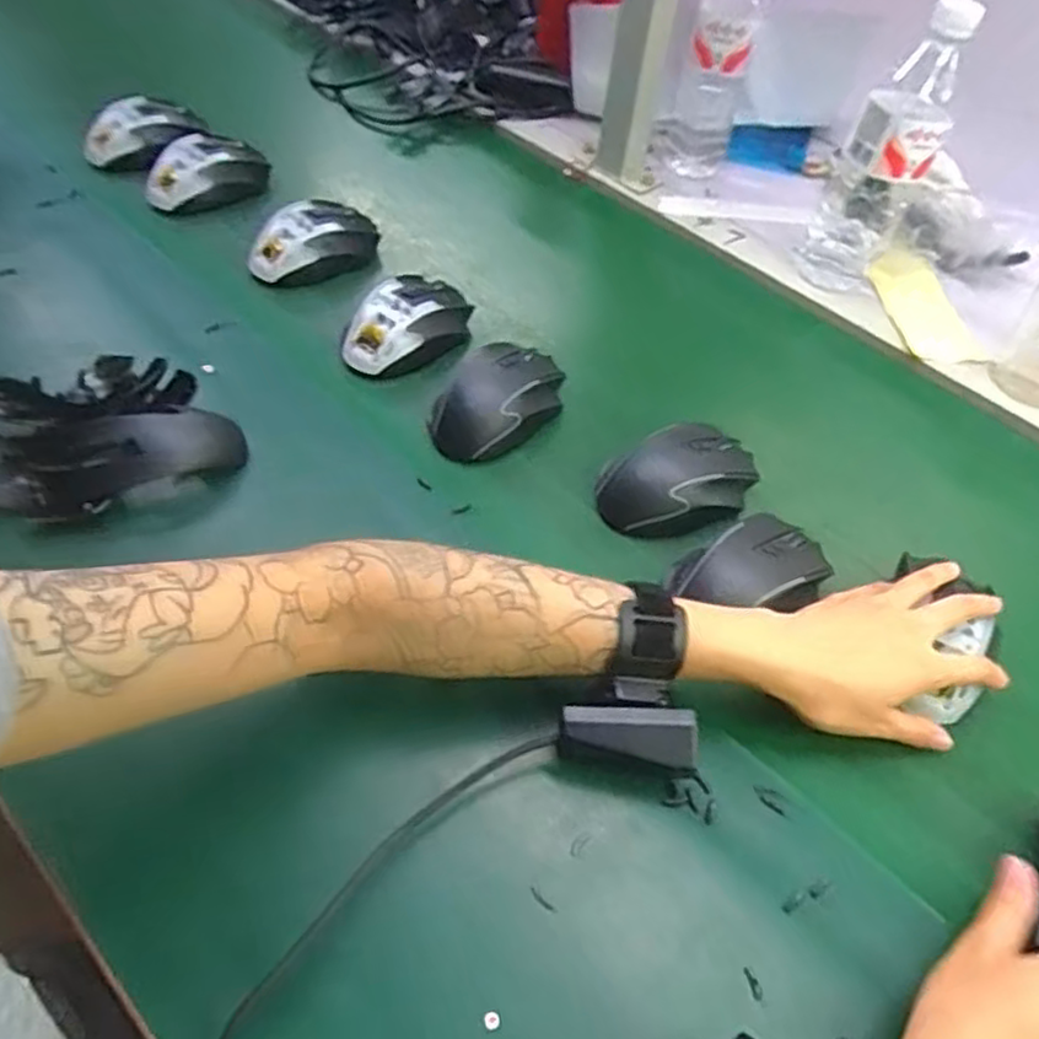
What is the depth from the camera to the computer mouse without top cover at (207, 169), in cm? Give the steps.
Edges: (144, 190), (270, 163)
Actual size parallel to the image plane ≈ 11.9 cm
Size in pixels = sqrt((270 - 144)^2 + (190 - 163)^2) = 129 px
Focal length ≈ 800 px
Depth = focal length * actual size / size in pixels = 800 * 11.9 / 129 = 73.8 cm
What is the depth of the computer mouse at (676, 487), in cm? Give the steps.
Edges: (595, 509), (751, 455)
Actual size parallel to the image plane ≈ 11.4 cm
Size in pixels = sqrt((751 - 595)^2 + (509 - 455)^2) = 165 px
Depth = focal length * actual size / size in pixels = 800 * 11.4 / 165 = 55.3 cm
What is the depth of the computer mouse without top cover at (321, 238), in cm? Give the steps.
Edges: (246, 261), (378, 229)
Actual size parallel to the image plane ≈ 11.8 cm
Size in pixels = sqrt((378 - 246)^2 + (261 - 229)^2) = 136 px
Depth = focal length * actual size / size in pixels = 800 * 11.8 / 136 = 69.4 cm
